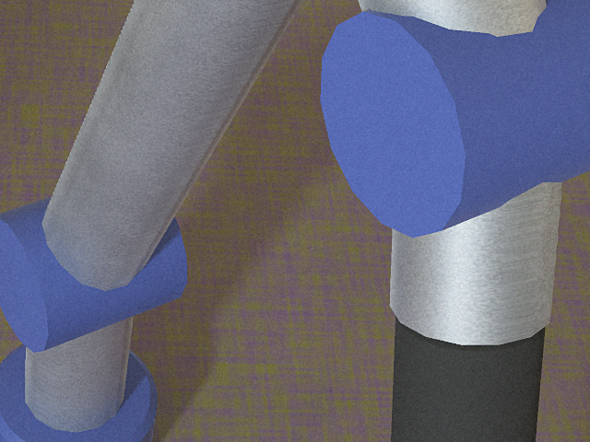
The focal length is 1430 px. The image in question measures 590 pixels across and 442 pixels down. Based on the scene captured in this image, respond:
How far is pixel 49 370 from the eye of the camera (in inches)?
26.86

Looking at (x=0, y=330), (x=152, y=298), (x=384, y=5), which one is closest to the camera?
(x=384, y=5)

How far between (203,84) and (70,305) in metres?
0.177

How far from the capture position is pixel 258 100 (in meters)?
0.963

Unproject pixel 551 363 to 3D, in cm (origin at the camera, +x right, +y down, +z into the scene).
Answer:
(15.1, 8.4, 84.1)

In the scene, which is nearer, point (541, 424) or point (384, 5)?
point (384, 5)

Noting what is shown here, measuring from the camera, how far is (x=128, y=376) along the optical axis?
0.742 m

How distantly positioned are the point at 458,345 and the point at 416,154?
2.64 inches

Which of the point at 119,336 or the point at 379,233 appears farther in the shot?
the point at 379,233

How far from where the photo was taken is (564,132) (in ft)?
1.296

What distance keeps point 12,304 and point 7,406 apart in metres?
0.086

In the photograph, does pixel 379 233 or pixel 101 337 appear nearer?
pixel 101 337

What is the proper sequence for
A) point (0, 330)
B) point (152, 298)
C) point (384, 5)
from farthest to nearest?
point (0, 330) → point (152, 298) → point (384, 5)

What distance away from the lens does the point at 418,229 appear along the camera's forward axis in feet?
1.326

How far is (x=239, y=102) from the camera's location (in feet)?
1.679

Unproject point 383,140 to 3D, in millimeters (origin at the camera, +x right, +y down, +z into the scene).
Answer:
(25, -23, 405)

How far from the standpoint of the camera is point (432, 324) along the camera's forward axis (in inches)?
16.75

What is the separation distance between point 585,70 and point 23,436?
1.331 ft

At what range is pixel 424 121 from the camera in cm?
38.5

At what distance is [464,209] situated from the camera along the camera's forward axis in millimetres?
390

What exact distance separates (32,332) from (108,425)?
0.316 ft

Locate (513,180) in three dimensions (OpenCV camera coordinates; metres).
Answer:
(0.060, -0.011, 0.392)

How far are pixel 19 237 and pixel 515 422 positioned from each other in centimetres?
26.4
